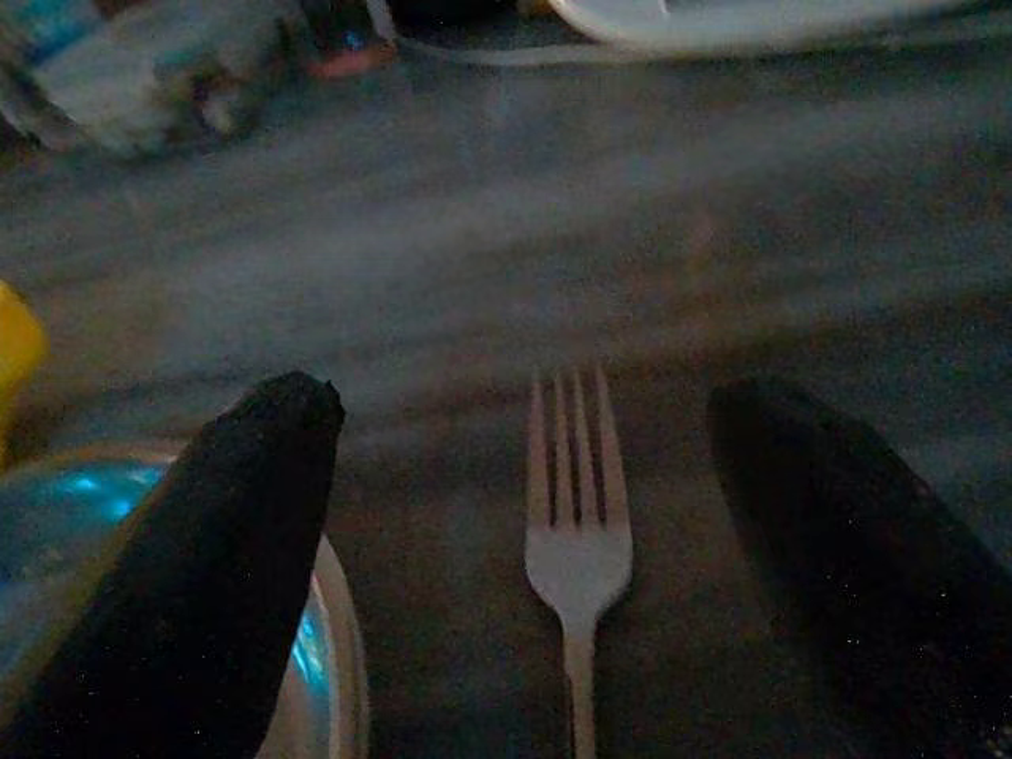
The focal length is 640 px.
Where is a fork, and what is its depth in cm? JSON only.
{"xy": [577, 539], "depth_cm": 13.0}
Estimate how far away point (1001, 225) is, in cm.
17.5
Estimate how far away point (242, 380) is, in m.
0.20
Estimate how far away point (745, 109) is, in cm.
25.5
